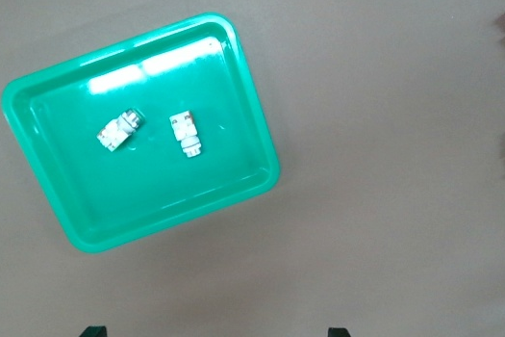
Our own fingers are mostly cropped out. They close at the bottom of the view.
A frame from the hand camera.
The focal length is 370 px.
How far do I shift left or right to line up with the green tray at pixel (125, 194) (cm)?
17.0 left
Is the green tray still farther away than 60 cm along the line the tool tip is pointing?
No
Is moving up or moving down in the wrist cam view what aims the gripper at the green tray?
up
